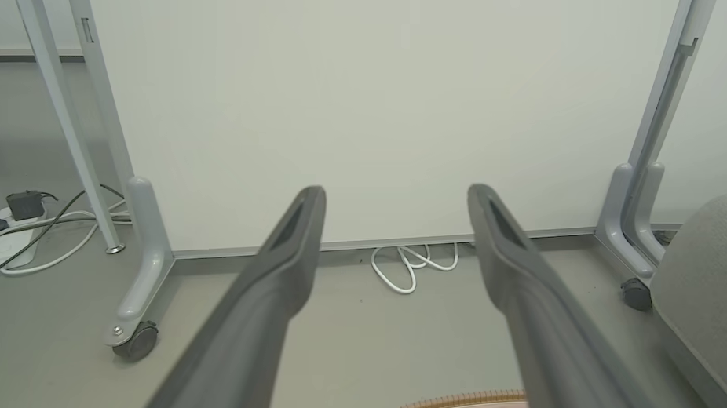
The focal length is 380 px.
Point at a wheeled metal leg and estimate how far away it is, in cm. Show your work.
Location: (129, 336)
Endpoints: (129, 358), (154, 192)
Size in the image = sqrt((154 - 129)^2 + (358 - 192)^2) = 168 px
Real size ≈ 27.6 cm
Distance = focal length * real size / size in the image = 380 * 27.6 / 168 = 62.4 cm
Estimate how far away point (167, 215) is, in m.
0.705
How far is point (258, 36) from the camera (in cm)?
59.0
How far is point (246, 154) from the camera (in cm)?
67.3
